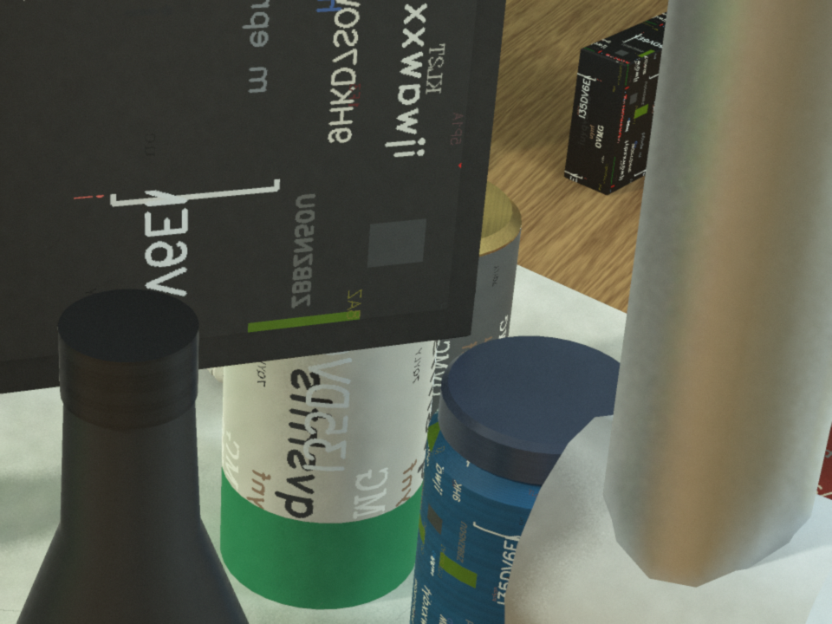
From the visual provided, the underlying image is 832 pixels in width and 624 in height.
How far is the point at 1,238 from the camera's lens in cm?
48.7

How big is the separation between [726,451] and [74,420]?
142mm

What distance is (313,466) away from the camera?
62.4 centimetres

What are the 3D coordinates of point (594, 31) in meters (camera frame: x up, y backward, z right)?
(0.182, -1.166, 0.116)

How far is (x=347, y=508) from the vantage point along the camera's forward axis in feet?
2.082

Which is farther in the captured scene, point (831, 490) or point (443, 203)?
point (831, 490)

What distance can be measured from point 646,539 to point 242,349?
6.41 inches

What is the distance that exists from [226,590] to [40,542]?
0.274 metres

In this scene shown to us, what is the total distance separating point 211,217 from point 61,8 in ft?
0.252

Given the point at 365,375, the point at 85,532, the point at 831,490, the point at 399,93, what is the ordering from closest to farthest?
1. the point at 85,532
2. the point at 399,93
3. the point at 365,375
4. the point at 831,490

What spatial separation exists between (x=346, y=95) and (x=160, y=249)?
68 millimetres

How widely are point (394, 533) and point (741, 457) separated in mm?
276

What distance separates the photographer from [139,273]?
0.507 m

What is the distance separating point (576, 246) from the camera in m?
0.914

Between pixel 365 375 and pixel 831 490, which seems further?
pixel 831 490

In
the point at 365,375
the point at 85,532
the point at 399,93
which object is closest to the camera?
the point at 85,532

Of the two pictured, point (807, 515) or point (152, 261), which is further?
point (152, 261)

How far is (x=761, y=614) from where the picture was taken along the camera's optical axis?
0.409 metres

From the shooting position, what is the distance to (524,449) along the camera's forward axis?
0.509 m

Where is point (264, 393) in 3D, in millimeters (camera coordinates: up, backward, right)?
(-28, -616, -52)

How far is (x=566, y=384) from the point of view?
21.12 inches

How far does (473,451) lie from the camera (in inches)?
20.41

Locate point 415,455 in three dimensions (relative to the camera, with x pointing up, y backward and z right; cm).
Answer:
(-5.2, -64.5, 0.0)
